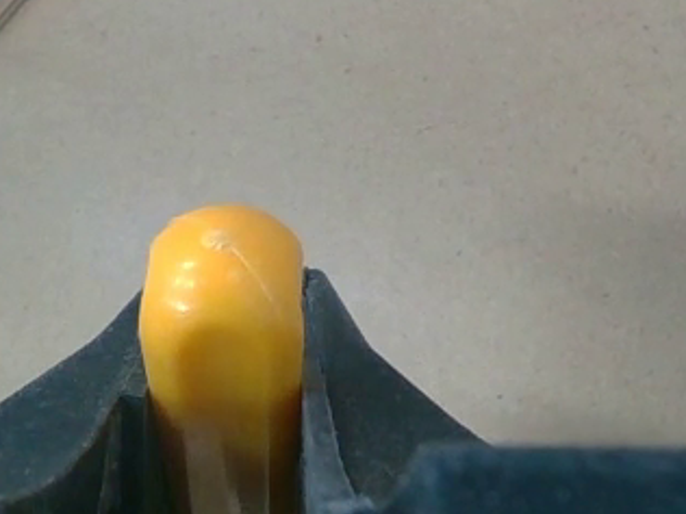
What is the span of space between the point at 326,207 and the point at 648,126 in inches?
3.35

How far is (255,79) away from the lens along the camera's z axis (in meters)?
0.273

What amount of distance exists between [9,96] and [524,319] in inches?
7.05

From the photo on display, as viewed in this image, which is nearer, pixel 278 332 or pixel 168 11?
pixel 278 332

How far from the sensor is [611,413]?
0.757ft

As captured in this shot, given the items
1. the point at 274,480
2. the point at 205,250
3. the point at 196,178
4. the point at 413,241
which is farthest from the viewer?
the point at 196,178

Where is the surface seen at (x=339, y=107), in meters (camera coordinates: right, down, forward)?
(-0.001, -0.042, 0.263)

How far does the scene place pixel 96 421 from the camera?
8.3cm

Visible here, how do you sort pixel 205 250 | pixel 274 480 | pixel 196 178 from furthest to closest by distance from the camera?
pixel 196 178, pixel 205 250, pixel 274 480

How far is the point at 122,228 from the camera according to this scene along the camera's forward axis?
277 mm

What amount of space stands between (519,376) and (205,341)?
0.162 meters

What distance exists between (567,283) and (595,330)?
1.3cm

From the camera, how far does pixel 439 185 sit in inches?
9.86

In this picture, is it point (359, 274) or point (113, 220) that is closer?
point (359, 274)

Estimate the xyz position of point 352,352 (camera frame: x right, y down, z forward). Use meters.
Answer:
(0.001, 0.010, 0.104)

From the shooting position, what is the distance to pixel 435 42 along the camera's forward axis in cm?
25.9

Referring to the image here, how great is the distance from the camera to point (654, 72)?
240mm

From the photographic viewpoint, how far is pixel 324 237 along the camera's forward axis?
0.844ft

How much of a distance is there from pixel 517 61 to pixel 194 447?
0.193 metres

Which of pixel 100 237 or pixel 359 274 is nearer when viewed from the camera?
pixel 359 274

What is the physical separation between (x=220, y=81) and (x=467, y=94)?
0.244 feet

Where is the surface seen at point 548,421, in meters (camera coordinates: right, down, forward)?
(0.048, 0.039, 0.234)

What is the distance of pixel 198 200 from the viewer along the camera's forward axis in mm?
271
